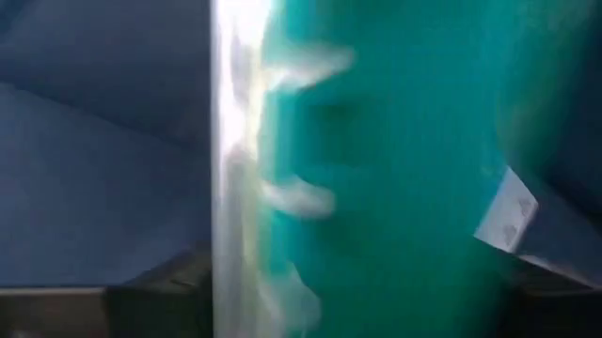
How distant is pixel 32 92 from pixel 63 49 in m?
0.027

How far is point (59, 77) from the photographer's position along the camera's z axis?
0.162 meters

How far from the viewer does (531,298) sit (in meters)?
0.054

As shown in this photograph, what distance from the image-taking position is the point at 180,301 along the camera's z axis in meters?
0.053

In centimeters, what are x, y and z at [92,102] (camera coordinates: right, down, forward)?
(-11.7, -3.8, 16.9)

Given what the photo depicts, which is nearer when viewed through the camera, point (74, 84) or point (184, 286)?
point (184, 286)

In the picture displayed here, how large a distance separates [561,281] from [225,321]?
0.073 m

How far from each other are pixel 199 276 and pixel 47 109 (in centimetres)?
15.0

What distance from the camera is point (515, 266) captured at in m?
0.066

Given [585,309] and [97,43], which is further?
[97,43]

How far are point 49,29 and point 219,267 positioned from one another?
15.8 cm

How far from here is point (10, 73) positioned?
14.6 centimetres

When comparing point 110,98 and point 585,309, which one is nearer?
point 585,309

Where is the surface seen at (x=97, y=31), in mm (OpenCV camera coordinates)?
(-102, -70, 151)

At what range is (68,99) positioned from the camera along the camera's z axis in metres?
0.163

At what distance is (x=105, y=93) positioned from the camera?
6.69 inches

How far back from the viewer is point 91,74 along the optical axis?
0.164 metres

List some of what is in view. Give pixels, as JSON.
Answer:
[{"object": "flat teal-white-red box", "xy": [395, 169]}]
